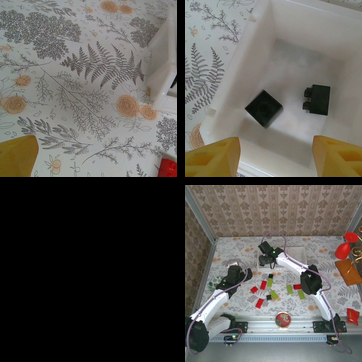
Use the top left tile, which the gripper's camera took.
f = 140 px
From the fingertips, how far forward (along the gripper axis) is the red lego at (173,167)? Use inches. Approx. 2.7 in.
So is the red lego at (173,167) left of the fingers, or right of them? Right.
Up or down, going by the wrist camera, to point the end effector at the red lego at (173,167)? Down.
